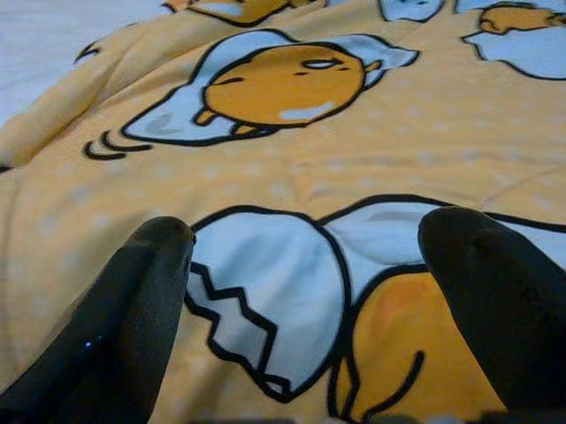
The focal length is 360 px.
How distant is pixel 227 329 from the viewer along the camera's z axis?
0.214 metres

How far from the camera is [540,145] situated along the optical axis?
26.3 cm

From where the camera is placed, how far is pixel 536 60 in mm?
341

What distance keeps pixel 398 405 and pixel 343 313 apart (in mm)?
58

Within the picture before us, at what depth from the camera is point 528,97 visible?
0.303 meters

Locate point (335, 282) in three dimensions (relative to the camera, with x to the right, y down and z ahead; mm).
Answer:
(32, 44, 217)

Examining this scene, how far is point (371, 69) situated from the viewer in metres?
0.343

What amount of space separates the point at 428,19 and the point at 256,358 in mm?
413

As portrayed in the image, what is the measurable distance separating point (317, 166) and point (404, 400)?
0.525 feet

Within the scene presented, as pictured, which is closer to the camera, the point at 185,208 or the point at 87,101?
the point at 185,208

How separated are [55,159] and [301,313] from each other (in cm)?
21.3

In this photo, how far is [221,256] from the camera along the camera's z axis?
0.744ft

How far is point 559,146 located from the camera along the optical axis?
0.856ft

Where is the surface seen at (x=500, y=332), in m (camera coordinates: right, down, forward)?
(0.045, 0.026, 0.074)

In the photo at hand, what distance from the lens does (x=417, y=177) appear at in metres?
0.253

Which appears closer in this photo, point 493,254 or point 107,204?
point 493,254

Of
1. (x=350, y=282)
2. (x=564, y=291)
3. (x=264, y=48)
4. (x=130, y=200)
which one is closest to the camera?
(x=564, y=291)

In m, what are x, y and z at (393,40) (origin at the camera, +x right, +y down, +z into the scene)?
(0.119, -0.182, 0.383)

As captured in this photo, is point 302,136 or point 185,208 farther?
point 302,136

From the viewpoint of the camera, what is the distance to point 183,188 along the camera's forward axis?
0.252m

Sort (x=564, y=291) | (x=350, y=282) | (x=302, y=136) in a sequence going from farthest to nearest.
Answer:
1. (x=302, y=136)
2. (x=350, y=282)
3. (x=564, y=291)

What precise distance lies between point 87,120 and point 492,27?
1.397 ft

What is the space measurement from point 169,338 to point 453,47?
404mm
